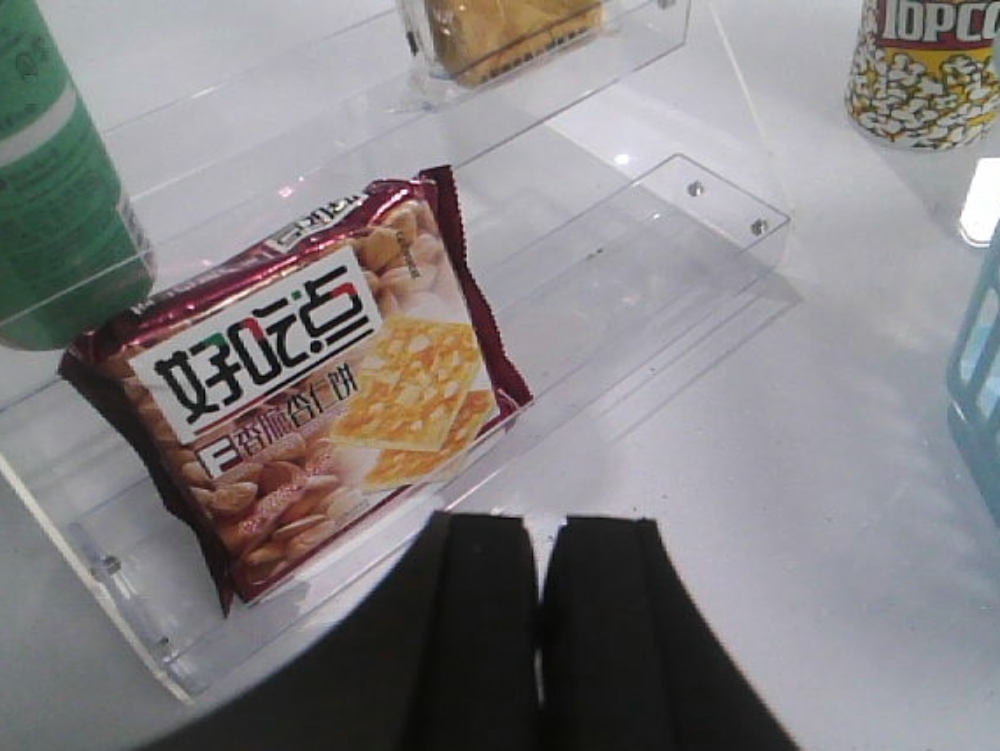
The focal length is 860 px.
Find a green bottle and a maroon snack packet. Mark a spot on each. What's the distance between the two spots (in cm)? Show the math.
Green bottle: pixel (65, 267), depth ≈ 27.9 cm
Maroon snack packet: pixel (323, 376), depth ≈ 30.7 cm
Difference in the image plane ≈ 8.3 cm
Depth difference = 30.7 − 27.9 = 2.8 cm
Straight-line distance = √(difference in the image plane² + depth difference²) = √(8.3² + 2.8²) = 8.8 cm
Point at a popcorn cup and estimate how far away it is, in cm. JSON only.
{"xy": [923, 86], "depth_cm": 48.8}
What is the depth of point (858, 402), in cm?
40.3
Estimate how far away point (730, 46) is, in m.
0.608
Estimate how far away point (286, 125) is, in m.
0.557
